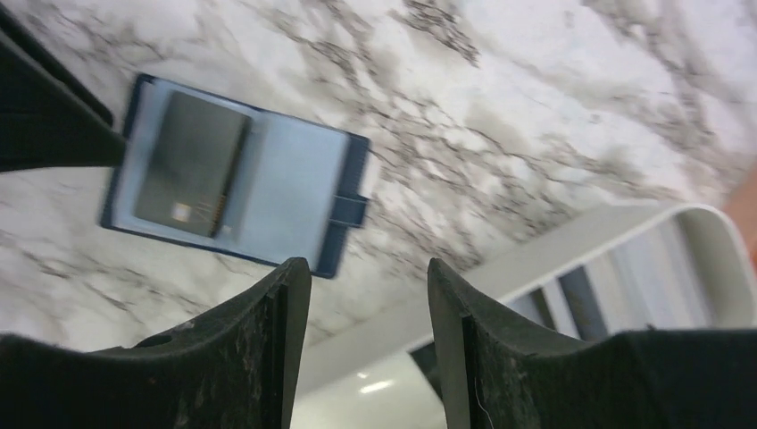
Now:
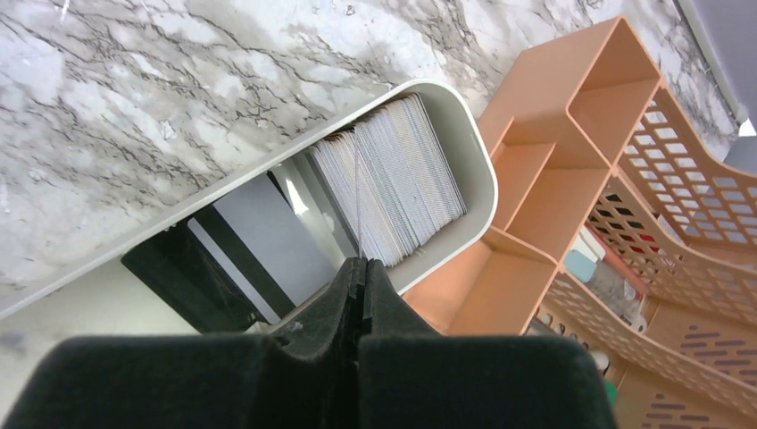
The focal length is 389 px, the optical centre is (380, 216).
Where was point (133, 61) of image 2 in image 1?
[425, 165]
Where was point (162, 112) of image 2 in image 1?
[440, 204]
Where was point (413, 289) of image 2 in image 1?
hidden
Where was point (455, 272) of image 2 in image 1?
hidden
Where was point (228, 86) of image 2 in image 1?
[490, 184]
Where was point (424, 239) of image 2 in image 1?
hidden
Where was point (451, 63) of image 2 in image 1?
[687, 163]
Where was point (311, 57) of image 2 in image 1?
[559, 160]
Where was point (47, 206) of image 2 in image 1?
[354, 274]
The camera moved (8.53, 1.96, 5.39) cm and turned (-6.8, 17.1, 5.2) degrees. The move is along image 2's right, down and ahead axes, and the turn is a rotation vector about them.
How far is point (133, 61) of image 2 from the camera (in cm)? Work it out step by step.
Same point in image 1: (425, 165)
Lens distortion: small
With the camera's turn undone = (425, 165) rotated by (6.8, -17.1, -5.2) degrees = (300, 117)
Parallax in x = 300 − 133 = 167 px
Pixels from centre = 300 − 380 = -80 px
Depth = (focal length × move right − pixels from centre × move ahead) / parallax = (389 × 8.53 − (-80) × 5.39) / 167 = (3318.17 − (-431.2)) / 167 = 3749.37 / 167 = 22.5 cm
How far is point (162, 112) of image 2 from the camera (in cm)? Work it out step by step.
Same point in image 1: (440, 204)
Lens distortion: small
With the camera's turn undone = (440, 204) rotated by (6.8, -17.1, -5.2) degrees = (320, 157)
Parallax in x = 320 − 162 = 158 px
Pixels from centre = 320 − 380 = -60 px
Depth = (focal length × move right − pixels from centre × move ahead) / parallax = (389 × 8.53 − (-60) × 5.39) / 158 = (3318.17 − (-323.4)) / 158 = 3641.57 / 158 = 23.0 cm
